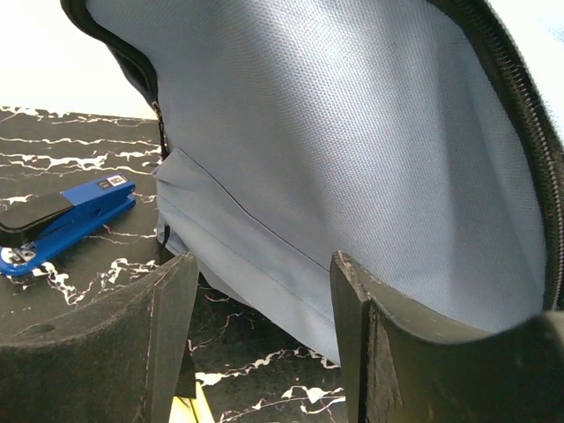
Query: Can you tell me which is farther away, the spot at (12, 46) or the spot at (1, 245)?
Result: spot at (12, 46)
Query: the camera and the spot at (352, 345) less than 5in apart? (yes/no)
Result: yes
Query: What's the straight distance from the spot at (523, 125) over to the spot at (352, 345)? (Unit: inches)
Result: 3.9
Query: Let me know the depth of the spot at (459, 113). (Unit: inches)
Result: 6.0
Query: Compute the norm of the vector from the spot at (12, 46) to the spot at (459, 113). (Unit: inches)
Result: 21.7
